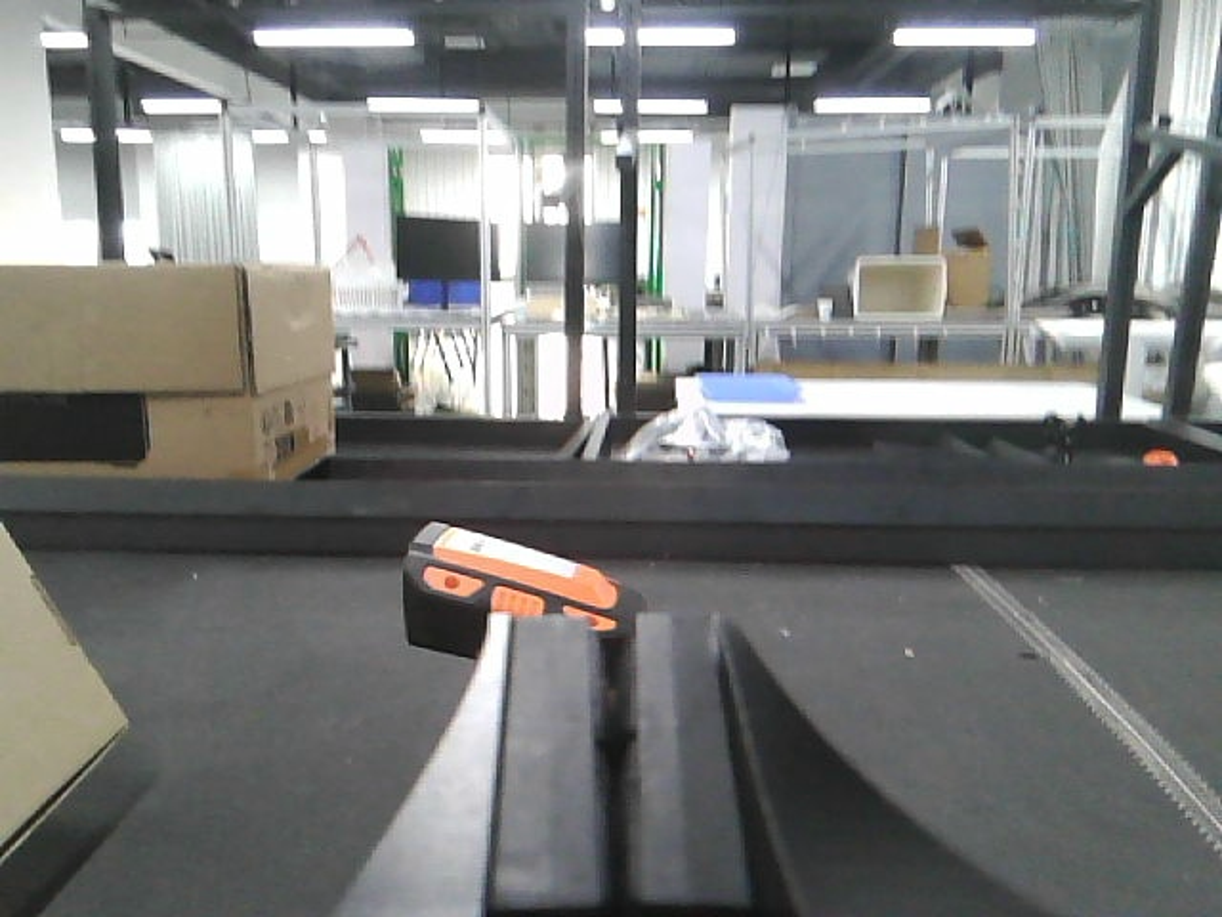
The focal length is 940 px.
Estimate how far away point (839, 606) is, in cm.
84.3
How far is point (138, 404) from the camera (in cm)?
100.8
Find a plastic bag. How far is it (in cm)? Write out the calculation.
Position in the image: (697, 434)
Opposite edges: (636, 434), (781, 434)
Size in pixels = 781 - 636 = 145 px
Actual size ≈ 27.6 cm
Depth = focal length · actual size / size in pixels = 940 · 27.6 / 145 = 178.9 cm
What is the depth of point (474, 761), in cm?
8.9
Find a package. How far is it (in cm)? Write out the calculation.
Position in the image: (167, 329)
Opposite edges: (167, 264), (167, 392)
Size in pixels = 392 - 264 = 128 px
Actual size ≈ 13.3 cm
Depth = focal length · actual size / size in pixels = 940 · 13.3 / 128 = 97.7 cm
